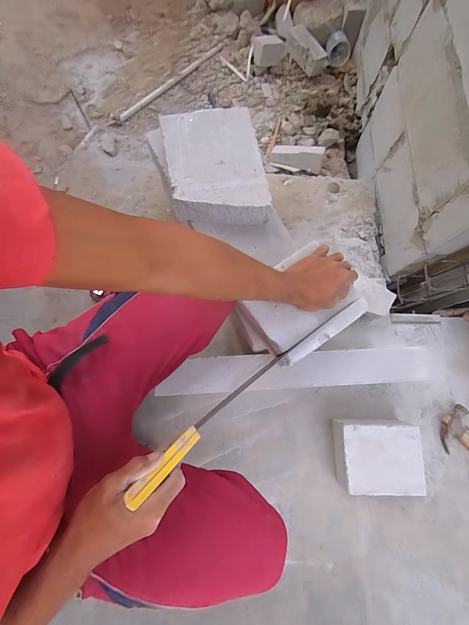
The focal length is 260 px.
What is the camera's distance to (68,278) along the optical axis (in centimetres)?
20.4

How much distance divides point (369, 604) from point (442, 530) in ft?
0.845

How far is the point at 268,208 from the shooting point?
53.7 centimetres

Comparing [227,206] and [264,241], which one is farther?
[264,241]

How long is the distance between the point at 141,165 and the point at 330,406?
37.98 inches

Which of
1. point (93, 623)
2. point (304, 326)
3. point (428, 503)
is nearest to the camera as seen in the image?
point (304, 326)

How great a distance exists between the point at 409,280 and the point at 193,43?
120.3cm

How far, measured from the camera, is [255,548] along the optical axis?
396mm

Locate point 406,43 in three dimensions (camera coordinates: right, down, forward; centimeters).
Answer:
(52.7, -83.8, 81.0)

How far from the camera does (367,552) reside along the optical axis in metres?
0.682

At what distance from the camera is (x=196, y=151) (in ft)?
1.728

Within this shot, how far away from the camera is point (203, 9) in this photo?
99.3 centimetres

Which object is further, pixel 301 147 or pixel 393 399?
pixel 301 147

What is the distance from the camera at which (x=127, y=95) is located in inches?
35.54

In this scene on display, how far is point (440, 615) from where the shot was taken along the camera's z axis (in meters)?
0.661

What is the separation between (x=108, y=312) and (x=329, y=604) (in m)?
0.848

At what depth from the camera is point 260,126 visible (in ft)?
3.462

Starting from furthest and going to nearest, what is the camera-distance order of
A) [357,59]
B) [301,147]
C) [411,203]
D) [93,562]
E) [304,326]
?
[357,59], [301,147], [411,203], [304,326], [93,562]

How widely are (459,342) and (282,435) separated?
597mm

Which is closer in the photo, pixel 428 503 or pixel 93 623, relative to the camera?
pixel 93 623

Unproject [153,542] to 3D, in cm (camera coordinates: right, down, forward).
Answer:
(-12.1, 33.8, 38.7)

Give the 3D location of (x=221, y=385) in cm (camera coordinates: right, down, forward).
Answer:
(-3.0, 15.1, 54.9)

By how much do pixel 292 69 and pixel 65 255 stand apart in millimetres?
1397
